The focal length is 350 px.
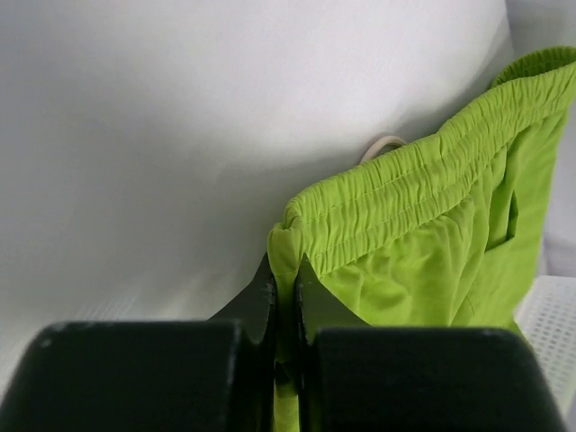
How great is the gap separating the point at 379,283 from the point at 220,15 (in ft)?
0.513

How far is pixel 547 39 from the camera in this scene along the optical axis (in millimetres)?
275

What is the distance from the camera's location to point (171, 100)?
116mm

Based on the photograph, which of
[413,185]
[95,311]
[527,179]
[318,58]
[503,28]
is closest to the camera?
[95,311]

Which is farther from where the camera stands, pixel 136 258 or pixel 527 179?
pixel 527 179

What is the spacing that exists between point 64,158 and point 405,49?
0.594ft

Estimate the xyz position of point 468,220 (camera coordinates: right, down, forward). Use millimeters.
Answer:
(128, 6, 254)

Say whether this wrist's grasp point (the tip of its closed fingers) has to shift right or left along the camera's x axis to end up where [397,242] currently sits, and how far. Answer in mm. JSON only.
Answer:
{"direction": "right", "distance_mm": 65}

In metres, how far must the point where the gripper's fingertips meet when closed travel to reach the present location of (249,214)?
0.023

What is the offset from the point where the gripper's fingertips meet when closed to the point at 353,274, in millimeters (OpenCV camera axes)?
(35, 15, 39)

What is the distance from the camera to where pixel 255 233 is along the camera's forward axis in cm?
15.5

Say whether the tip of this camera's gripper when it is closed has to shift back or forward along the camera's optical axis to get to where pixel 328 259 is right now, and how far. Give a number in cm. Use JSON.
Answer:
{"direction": "forward", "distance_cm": 2.7}

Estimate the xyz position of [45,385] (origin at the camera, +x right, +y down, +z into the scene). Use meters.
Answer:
(-0.022, 0.016, 0.031)

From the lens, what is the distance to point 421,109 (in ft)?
0.745

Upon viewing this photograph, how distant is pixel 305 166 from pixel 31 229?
0.109 meters

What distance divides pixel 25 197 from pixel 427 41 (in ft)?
0.717

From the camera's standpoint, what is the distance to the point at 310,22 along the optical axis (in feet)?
0.489

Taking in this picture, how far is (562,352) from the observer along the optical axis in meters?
0.652

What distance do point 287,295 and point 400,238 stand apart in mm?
131

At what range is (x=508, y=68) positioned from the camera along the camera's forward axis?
0.285m

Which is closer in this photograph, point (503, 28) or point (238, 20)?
point (238, 20)

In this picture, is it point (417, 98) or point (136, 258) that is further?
point (417, 98)

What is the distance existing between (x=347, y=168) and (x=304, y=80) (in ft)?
0.180

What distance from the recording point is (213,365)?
3.3 cm

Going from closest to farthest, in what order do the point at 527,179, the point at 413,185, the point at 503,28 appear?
the point at 413,185 < the point at 503,28 < the point at 527,179

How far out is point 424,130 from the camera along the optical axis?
23.6 cm

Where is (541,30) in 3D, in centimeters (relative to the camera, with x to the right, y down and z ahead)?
(19.2, -14.0, 27.1)
